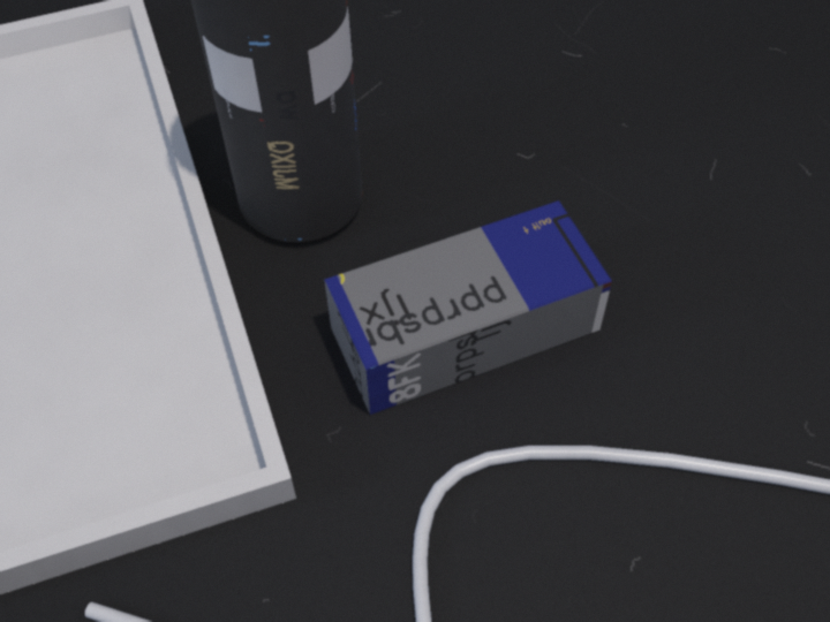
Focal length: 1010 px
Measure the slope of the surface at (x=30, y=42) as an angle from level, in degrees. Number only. 90
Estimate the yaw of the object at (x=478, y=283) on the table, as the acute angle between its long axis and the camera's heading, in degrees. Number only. 68
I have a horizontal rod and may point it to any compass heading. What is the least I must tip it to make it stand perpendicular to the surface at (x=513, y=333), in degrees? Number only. 0
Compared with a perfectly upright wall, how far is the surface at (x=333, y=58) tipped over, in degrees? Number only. 0
